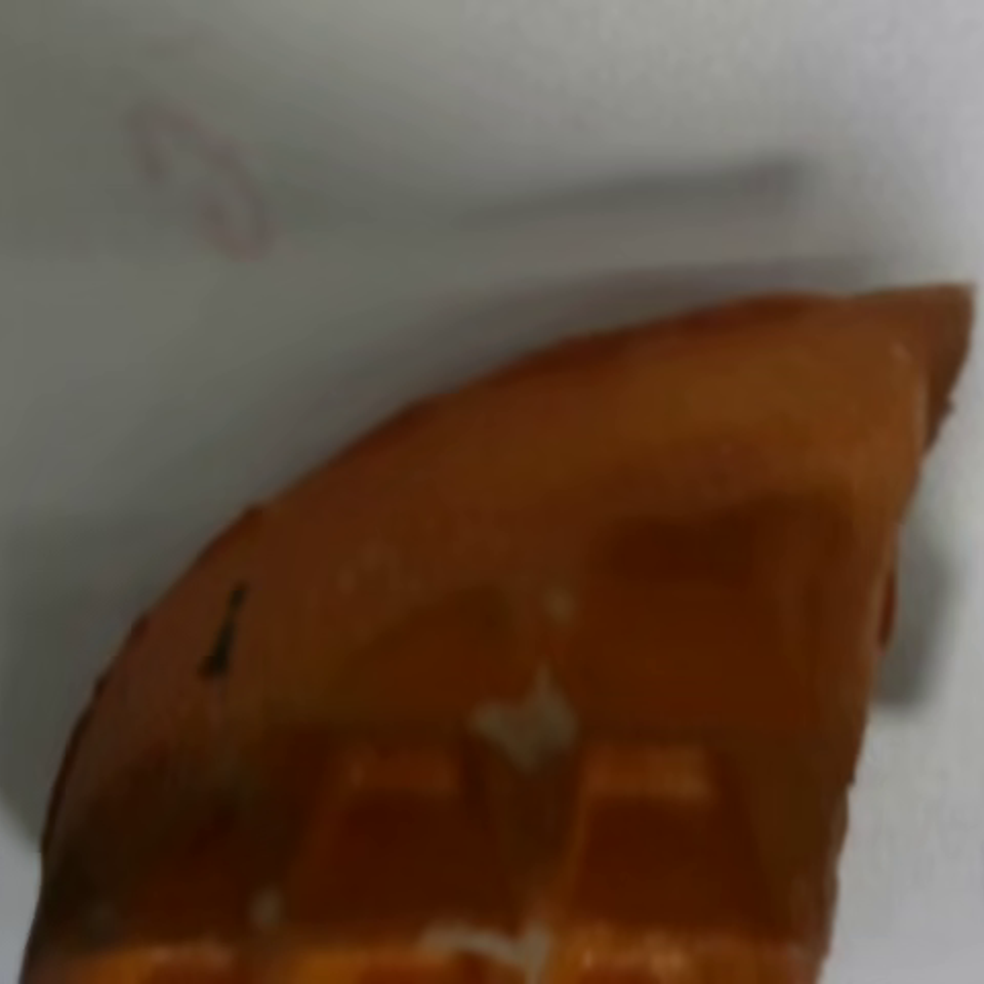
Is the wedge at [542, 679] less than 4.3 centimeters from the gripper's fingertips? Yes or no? Yes.
